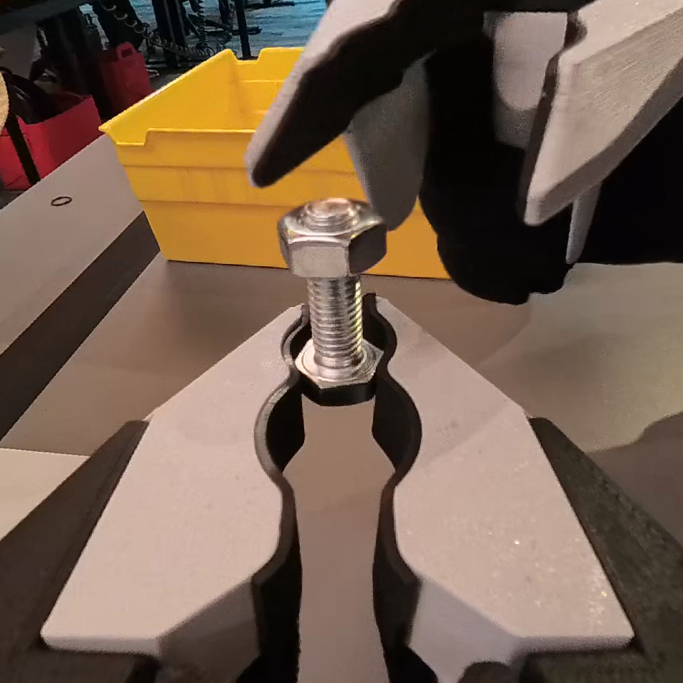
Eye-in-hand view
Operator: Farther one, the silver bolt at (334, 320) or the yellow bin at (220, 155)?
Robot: The yellow bin
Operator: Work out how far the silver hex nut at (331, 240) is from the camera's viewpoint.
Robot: 9.4cm
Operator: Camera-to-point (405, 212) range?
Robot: 17.5cm
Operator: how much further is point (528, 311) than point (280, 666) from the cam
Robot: 15.9cm
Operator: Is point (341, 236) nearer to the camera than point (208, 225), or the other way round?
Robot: Point (341, 236)
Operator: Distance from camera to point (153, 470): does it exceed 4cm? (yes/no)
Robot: Yes
